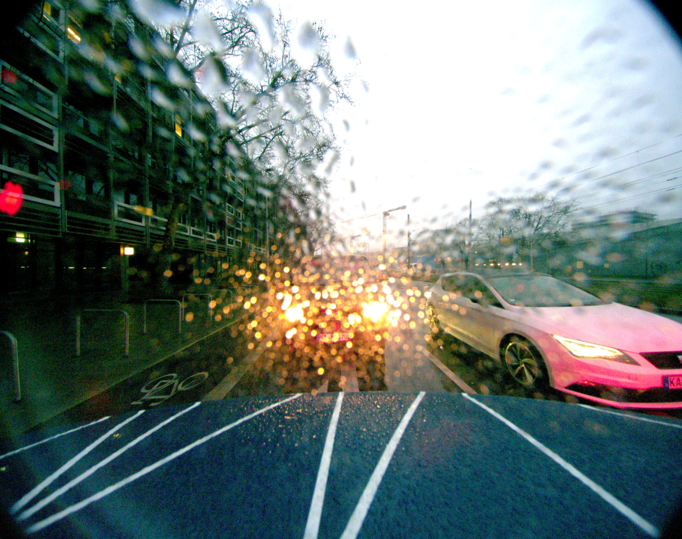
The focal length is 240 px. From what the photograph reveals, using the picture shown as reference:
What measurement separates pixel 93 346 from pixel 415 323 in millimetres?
7954

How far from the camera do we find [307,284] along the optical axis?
217 inches

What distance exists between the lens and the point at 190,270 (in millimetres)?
23279

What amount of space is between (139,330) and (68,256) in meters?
15.6

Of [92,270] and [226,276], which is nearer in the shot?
[92,270]

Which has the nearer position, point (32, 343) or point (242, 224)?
point (32, 343)

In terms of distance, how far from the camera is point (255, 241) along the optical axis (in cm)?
4470

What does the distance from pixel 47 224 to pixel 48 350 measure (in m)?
9.69

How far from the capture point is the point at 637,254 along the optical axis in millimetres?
33168

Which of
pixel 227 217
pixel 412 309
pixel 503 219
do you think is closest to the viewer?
pixel 412 309

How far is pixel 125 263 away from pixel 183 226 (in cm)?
525

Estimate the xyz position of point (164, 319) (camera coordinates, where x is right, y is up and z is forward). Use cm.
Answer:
(-608, -163, 821)

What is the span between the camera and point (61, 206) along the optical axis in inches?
436

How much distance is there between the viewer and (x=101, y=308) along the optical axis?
9978 mm

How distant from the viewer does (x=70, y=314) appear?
8.61 meters

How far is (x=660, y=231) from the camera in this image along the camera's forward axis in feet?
101

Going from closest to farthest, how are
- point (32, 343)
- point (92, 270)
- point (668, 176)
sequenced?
point (32, 343) → point (668, 176) → point (92, 270)

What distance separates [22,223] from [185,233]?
10.9 m

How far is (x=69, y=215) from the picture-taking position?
11.4m

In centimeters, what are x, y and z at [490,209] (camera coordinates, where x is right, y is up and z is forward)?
(3519, 1476, 5677)

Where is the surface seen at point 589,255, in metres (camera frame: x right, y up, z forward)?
(41.15, 2.79, 39.90)

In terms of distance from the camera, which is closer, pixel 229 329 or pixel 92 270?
pixel 229 329

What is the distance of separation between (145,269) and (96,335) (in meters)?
21.4
